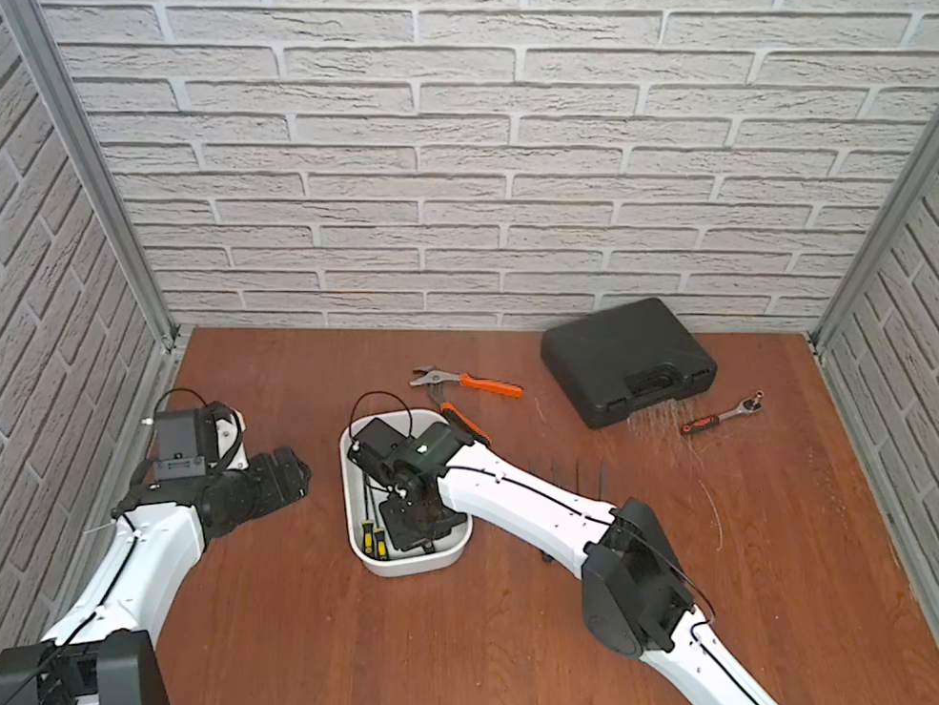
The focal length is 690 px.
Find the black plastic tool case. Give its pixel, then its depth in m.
(650, 355), 1.148 m
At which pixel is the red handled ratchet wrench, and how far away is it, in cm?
(750, 404), 111.5 cm
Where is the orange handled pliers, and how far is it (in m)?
(434, 375), 1.161 m
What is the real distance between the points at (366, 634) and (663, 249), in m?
0.76
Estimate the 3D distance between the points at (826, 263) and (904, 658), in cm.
62.5
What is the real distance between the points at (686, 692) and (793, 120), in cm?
78.0
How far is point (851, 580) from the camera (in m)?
0.95
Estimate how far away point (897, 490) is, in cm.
107.1
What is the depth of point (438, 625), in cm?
90.3
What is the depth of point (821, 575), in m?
0.95
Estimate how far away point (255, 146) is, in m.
1.00
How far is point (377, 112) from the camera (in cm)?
95.9
